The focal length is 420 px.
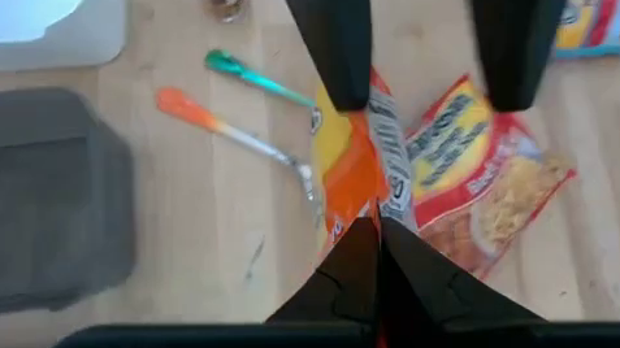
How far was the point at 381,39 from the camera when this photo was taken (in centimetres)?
36.2

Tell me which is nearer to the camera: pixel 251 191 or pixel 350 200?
pixel 350 200

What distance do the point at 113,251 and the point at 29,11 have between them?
236mm

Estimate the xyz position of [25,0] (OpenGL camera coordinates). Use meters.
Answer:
(-0.246, 0.151, -0.368)

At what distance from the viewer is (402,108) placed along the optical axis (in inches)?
13.82

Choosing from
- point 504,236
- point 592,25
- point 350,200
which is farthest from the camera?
point 592,25

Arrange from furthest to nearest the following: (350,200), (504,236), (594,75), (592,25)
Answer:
(594,75) > (592,25) > (504,236) > (350,200)

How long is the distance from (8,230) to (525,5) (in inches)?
14.94

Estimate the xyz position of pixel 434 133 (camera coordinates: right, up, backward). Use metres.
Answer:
(0.094, 0.031, -0.311)

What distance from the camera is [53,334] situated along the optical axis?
0.32 meters

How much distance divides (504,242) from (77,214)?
0.32m

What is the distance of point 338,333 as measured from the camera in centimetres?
3.5

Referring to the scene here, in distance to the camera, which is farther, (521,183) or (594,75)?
(594,75)

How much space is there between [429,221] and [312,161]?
10.5 cm

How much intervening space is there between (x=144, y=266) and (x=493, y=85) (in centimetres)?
29.9

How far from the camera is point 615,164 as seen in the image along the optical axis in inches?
13.40

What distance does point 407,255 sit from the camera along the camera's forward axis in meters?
0.08

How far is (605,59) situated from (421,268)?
1.283 feet

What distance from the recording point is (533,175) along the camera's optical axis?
0.30 m

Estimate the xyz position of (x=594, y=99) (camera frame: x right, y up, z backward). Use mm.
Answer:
(248, 65, -350)

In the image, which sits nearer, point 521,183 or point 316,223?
point 521,183

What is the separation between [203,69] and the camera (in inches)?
14.12

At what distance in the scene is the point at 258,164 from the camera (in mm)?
343
